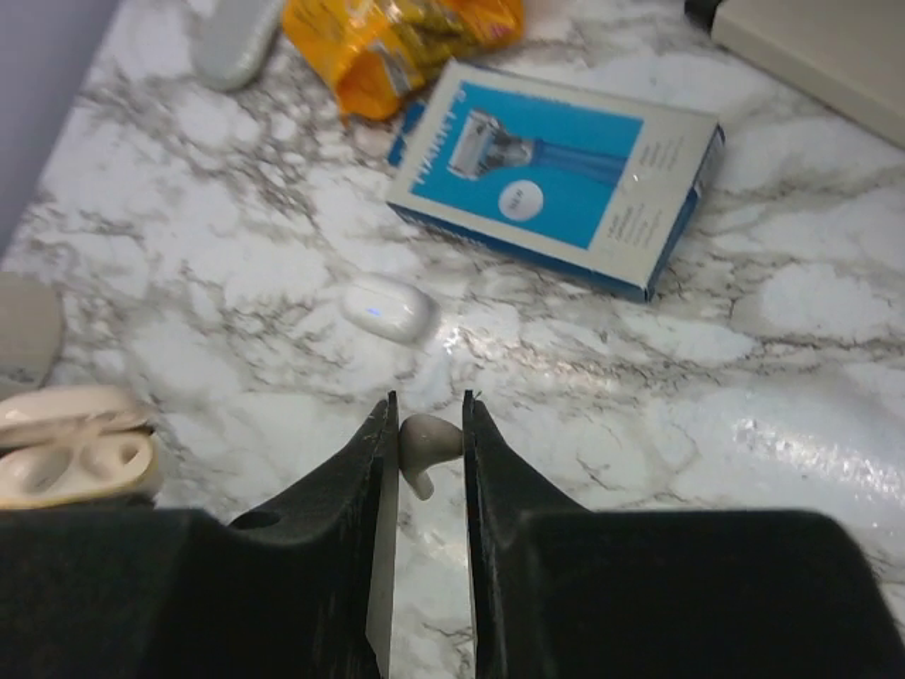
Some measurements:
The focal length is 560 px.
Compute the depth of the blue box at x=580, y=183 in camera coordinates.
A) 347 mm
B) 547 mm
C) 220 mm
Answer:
A
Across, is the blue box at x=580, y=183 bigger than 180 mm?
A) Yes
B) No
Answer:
B
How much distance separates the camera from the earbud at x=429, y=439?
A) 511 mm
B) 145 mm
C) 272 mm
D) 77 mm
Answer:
B
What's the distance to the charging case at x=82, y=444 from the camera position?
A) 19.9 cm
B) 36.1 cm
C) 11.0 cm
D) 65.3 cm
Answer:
A
